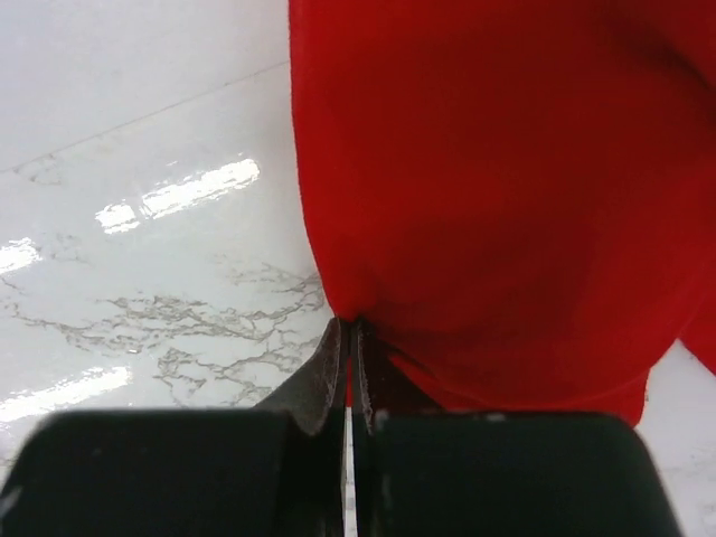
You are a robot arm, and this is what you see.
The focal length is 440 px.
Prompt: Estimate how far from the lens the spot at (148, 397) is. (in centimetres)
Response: ~16.9 centimetres

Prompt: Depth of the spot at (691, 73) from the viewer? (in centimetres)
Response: ~12.0 centimetres

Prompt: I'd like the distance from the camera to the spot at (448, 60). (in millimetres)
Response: ~117 millimetres

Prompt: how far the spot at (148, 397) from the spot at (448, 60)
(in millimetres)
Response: ~158 millimetres

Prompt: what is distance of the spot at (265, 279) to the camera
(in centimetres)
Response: ~14.8 centimetres

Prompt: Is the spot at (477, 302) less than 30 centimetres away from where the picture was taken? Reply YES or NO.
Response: YES

